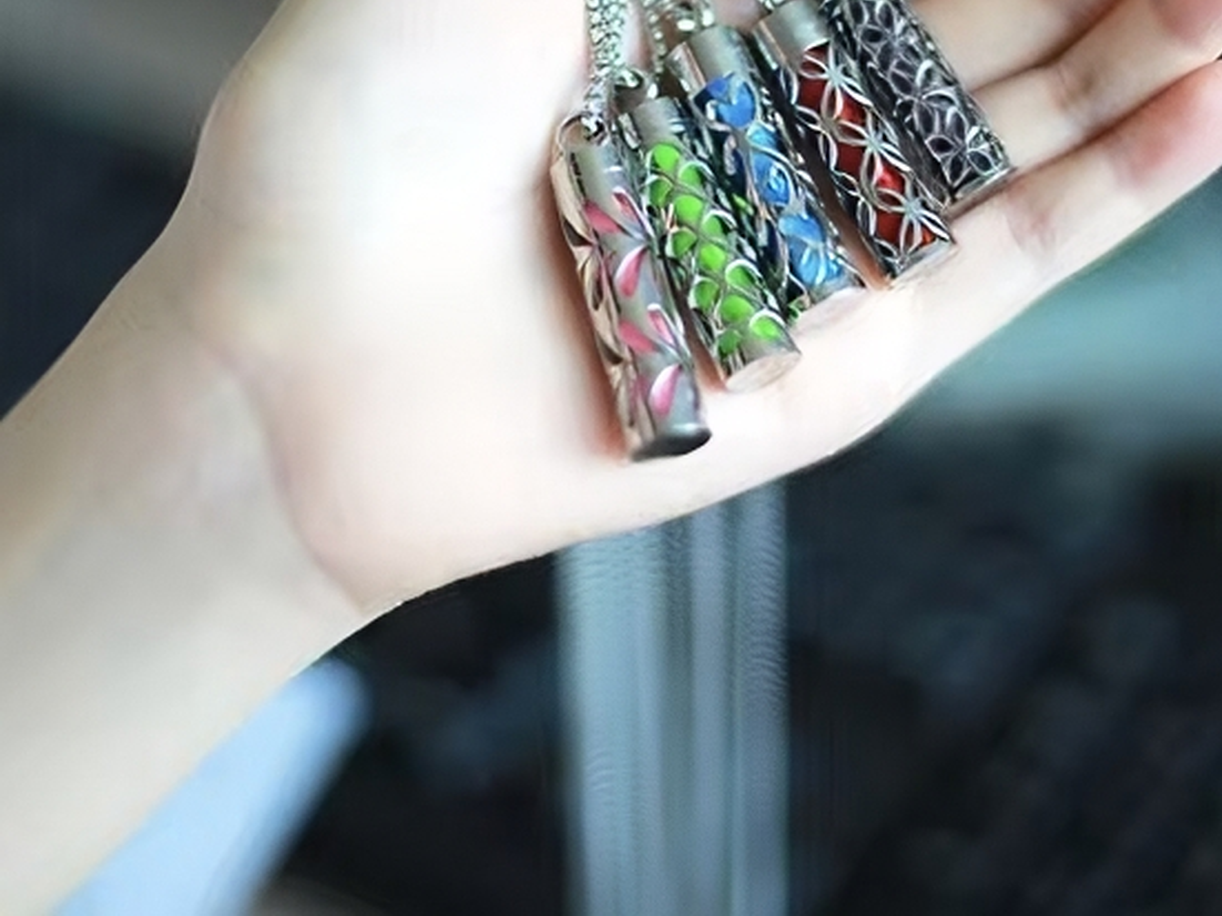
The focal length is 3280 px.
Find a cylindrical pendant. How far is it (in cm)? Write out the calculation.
Pixel: (628, 298)
Endpoints: (571, 125), (677, 453)
Apparent size = sqrt((677 - 571)^2 + (453 - 125)^2) = 345 px
True size ≈ 4.6 cm
Depth = focal length * true size / apparent size = 3280 * 4.6 / 345 = 43.7 cm
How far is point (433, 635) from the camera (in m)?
0.601
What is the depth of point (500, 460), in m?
0.449
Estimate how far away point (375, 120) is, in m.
0.435
